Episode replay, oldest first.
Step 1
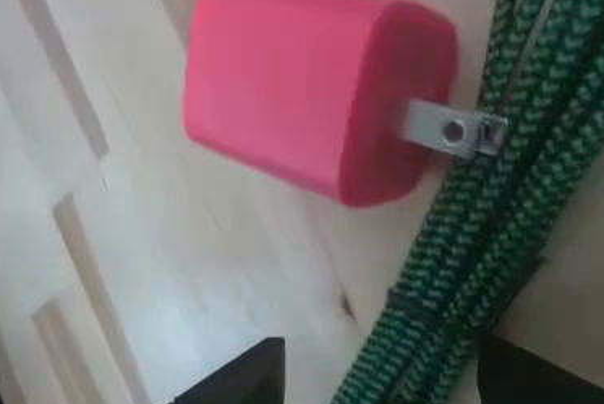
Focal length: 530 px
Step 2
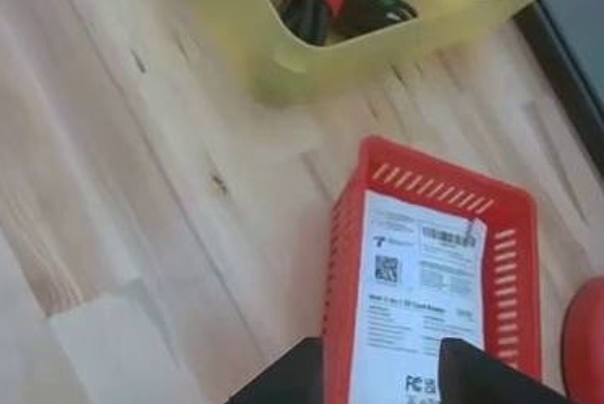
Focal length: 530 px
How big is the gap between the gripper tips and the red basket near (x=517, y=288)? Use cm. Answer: Looks like 20.3 centimeters.
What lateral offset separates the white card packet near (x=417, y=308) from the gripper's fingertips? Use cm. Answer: Best guess: 3.2 centimeters to the right.
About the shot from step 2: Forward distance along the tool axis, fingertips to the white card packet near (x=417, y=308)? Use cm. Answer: Close to 14.9 centimeters.
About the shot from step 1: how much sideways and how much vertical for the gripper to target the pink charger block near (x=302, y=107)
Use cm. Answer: Move the gripper 1.5 centimeters to the left and 5.0 centimeters up.
